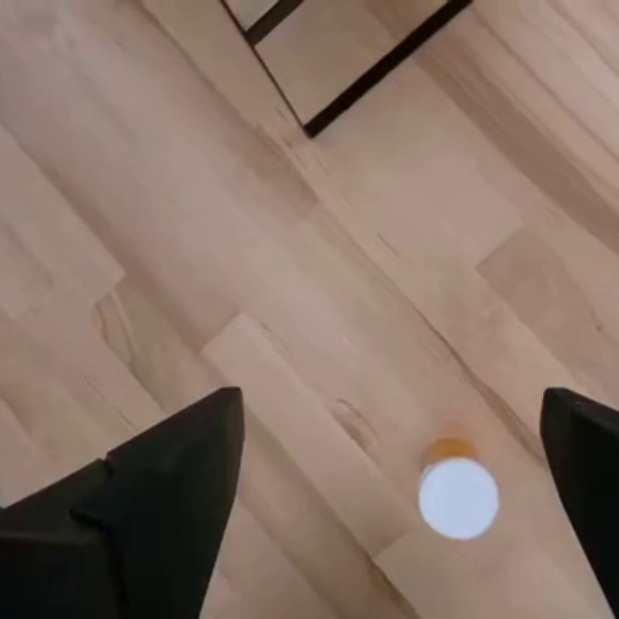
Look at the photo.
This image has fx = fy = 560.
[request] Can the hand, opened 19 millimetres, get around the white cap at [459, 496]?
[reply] Nope
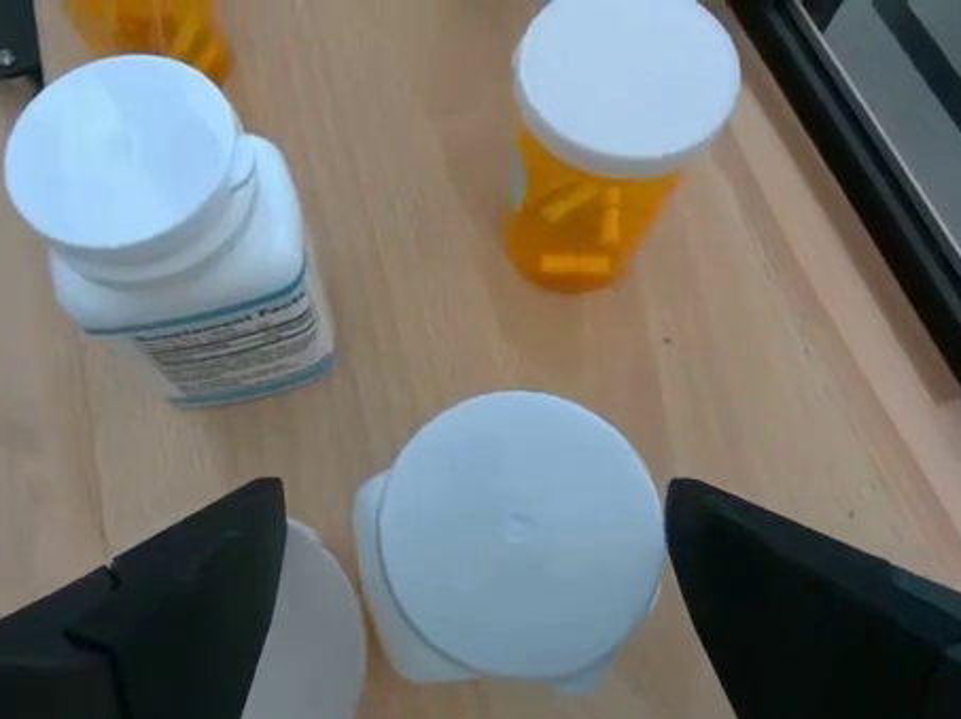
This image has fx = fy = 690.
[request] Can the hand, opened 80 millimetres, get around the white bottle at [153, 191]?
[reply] Yep
